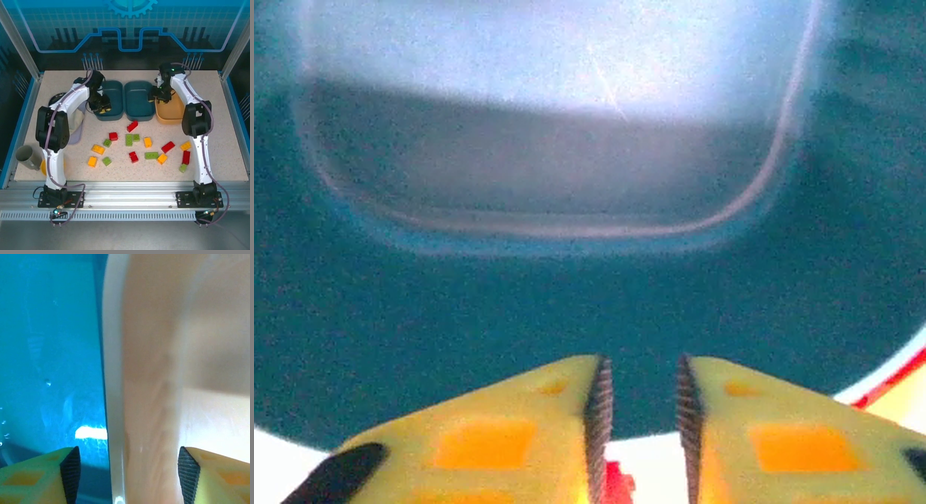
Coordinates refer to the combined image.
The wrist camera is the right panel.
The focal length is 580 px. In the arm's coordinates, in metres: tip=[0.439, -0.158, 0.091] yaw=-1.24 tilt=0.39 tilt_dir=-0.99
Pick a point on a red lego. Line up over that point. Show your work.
Red lego: at (614, 494)
Spot straight below the gripper: (542, 204)
Error right in the picture ≈ 0.015 m
Error up in the picture ≈ -0.107 m
Picture right, in the arm's axes = (cos(yaw), sin(yaw)) = (cos(-1.24), sin(-1.24)) = (0.325, -0.946)
Picture up, in the arm's axes = (-sin(yaw), cos(yaw)) = (0.946, 0.325)
Move = error right × picture right + error up × picture up = 0.015 × (0.325, -0.946) + (-0.107) × (0.946, 0.325) = (-0.096, -0.049) m
New position = tip + move = (0.439, -0.158) + (-0.096, -0.049) = (0.343, -0.207) m
Distance to move = √((-0.096)² + (-0.049)²) = 0.108 m
Lined up before moving (within 0.02 m)? 0.108 ≥ 0.02, so no
